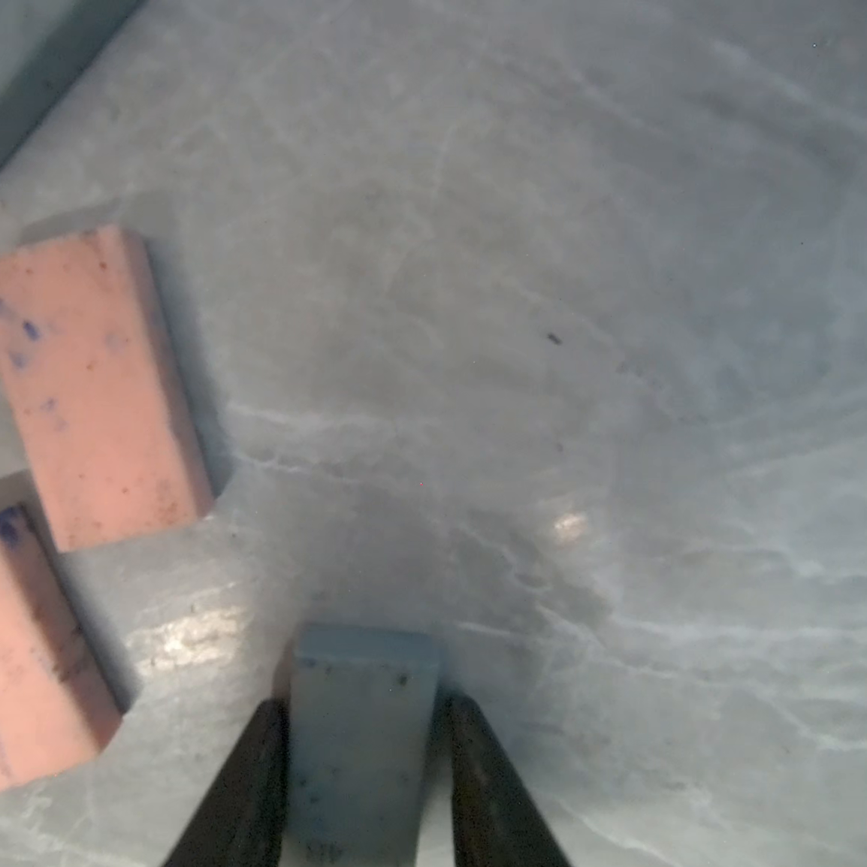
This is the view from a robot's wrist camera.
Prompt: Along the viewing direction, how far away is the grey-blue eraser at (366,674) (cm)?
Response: 8.6 centimetres

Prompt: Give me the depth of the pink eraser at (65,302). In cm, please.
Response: 7.5 centimetres

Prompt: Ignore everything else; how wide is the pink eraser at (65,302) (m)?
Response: 0.026 metres

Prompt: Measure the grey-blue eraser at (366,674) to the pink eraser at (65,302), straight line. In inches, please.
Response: 2.9 inches

